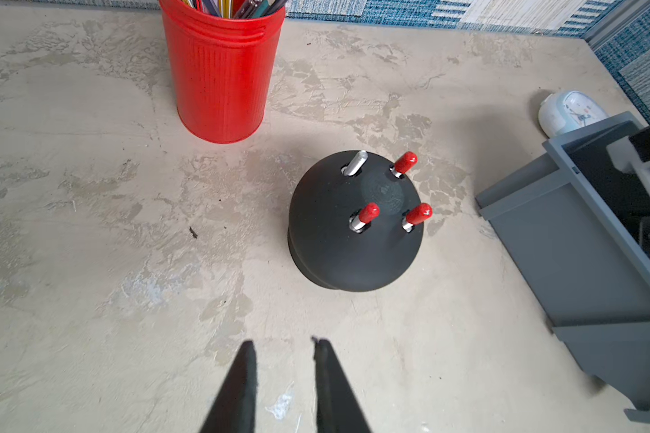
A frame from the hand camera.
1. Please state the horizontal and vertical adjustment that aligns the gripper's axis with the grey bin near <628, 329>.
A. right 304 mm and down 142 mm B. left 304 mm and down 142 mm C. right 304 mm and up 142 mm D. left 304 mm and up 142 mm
A.
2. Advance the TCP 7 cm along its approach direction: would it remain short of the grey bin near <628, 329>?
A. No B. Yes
B.
